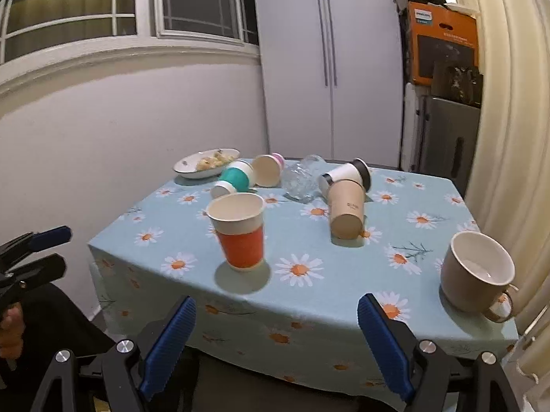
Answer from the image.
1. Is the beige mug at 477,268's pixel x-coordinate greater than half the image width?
Yes.
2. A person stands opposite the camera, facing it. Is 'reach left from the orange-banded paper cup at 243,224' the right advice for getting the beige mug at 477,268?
Yes.
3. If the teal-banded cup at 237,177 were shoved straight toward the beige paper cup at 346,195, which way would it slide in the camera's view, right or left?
Right.
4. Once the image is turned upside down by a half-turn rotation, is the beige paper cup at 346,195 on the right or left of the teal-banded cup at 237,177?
Left.
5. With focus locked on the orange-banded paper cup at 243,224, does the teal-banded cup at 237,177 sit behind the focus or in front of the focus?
Behind the focus.
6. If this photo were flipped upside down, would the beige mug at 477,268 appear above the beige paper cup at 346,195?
Yes.
